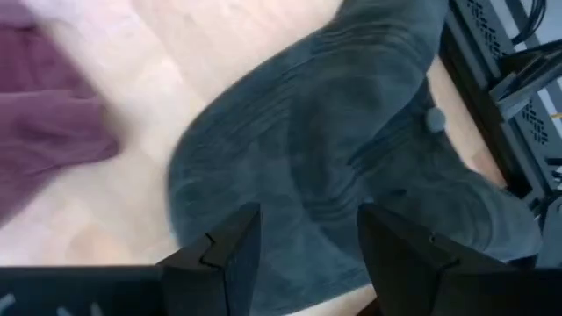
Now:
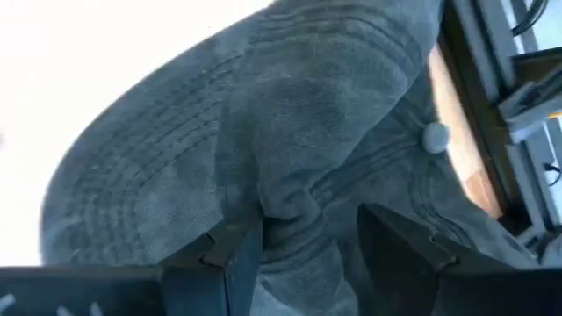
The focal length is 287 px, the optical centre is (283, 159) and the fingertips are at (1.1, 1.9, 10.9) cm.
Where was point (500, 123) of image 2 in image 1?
[492, 106]
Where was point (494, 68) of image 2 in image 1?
[482, 65]
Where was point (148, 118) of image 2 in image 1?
[238, 111]
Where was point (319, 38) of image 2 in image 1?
[363, 48]
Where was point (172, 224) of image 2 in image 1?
[257, 183]
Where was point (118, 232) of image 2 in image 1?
[220, 189]
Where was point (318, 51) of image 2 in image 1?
[363, 57]
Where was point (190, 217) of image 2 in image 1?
[270, 178]
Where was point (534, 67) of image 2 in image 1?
[514, 62]
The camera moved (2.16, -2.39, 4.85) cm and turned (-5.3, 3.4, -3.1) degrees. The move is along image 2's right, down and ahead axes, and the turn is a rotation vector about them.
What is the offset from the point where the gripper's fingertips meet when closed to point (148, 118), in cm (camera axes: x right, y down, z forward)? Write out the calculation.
In image 1: (238, 111)
Lens distortion: small
Without the rotation = (238, 111) rotated by (5.3, -3.4, 3.1) degrees = (223, 80)
Disparity in x = 223 - 148 = 75 px
Pixels from centre = 223 - 283 = -60 px
Depth = (focal length × move right - pixels from centre × move ahead) / disparity = (287 × 2.16 - (-60) × 4.85) / 75 = (619.92 - (-291)) / 75 = 910.92 / 75 = 12.1 cm
Right of the camera = (x - centre x) × depth / focal length = (148 - 283) × 12.1 / 287 = -5.7 cm
Down from the camera = (y - centre y) × depth / focal length = (118 - 159) × 12.1 / 287 = -1.7 cm
Offset = (right, down, depth) - fingertips = (-5.7, -1.7, 12.1) - (1.1, 1.9, 10.9) = (-6.8, -3.6, 1.2) cm
Between the fingers? no
